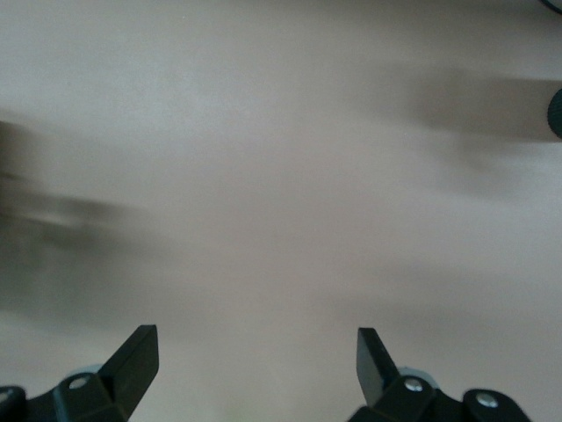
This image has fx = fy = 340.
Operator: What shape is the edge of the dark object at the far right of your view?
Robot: Rounded
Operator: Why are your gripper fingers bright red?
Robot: They aren't red; they're black.
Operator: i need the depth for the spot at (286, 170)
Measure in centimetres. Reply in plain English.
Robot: Roughly 58.7 cm.
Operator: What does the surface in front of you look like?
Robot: Plain, smooth and pale grey
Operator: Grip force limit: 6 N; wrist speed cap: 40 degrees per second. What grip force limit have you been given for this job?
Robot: 6 N
